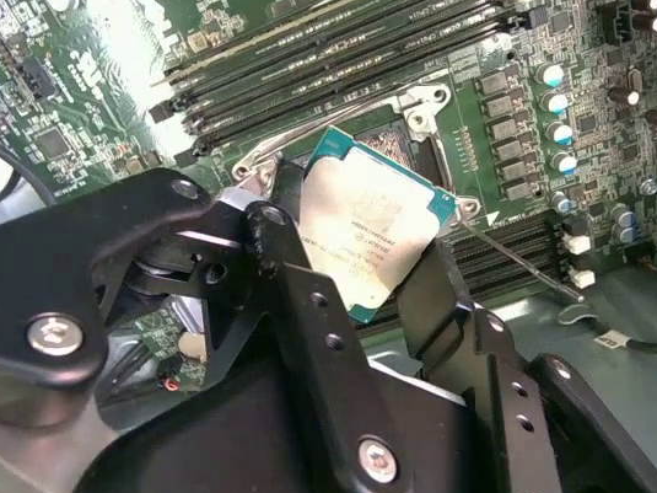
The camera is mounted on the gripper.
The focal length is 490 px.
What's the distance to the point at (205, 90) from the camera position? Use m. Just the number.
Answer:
0.206
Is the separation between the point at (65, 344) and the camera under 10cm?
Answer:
Yes
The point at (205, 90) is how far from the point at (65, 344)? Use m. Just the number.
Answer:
0.167
